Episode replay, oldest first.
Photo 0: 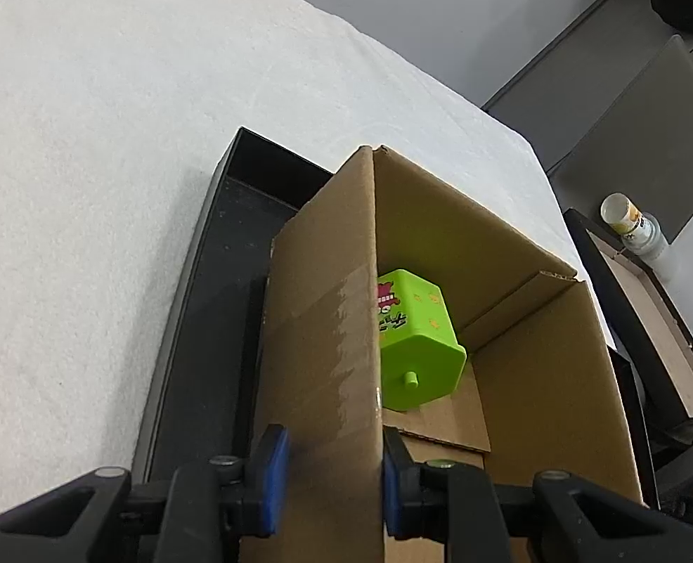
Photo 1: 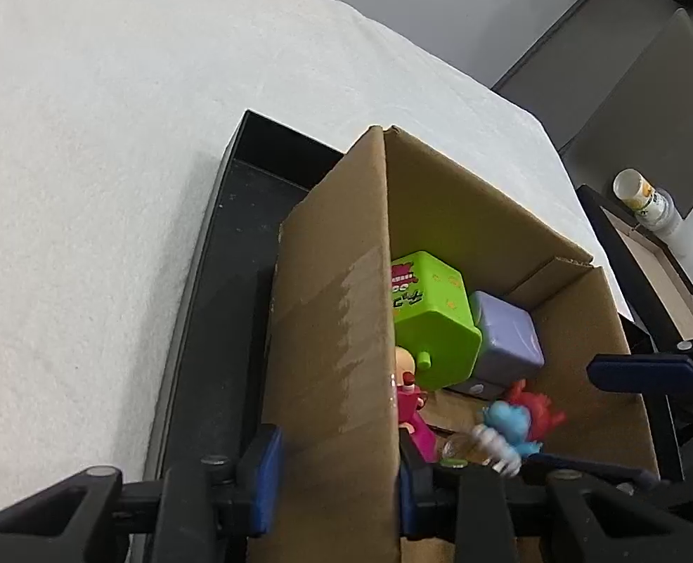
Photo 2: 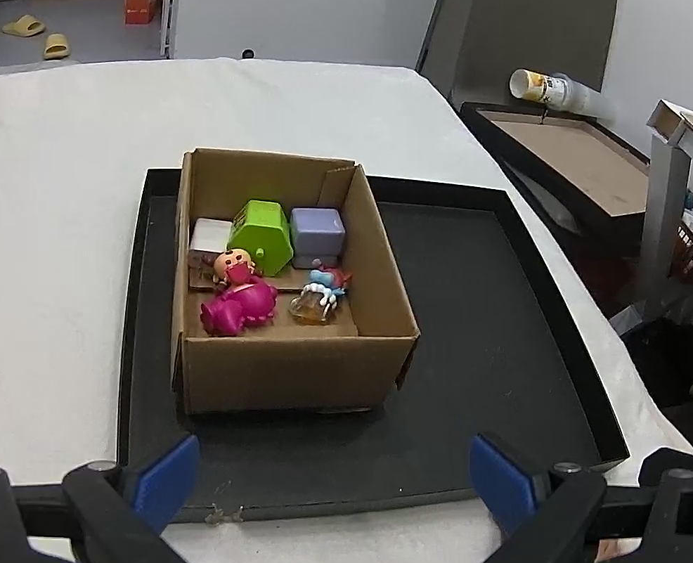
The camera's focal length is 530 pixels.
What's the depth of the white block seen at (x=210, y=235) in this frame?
17.8 in
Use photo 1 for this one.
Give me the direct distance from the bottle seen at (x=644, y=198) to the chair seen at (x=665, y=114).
6.7 in
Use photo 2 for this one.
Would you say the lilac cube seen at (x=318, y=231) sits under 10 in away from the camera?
no
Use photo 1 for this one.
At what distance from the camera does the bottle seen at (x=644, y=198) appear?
32.6 in
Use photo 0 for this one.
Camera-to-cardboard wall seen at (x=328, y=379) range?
6.4 in
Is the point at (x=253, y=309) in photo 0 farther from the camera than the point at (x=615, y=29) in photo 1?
no
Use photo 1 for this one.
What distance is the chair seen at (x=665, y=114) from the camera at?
31.8 in
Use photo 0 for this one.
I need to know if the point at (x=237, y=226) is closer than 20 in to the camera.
yes
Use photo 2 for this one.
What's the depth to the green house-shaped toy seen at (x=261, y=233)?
17.2 in
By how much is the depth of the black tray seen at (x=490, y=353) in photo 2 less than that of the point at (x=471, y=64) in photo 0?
44.4 in
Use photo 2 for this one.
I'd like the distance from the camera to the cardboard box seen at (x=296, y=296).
18.0 in
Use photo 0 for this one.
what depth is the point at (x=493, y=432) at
11.4 in
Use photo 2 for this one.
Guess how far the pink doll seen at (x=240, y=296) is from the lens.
15.9 in
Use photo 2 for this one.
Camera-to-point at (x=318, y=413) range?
15.5 in
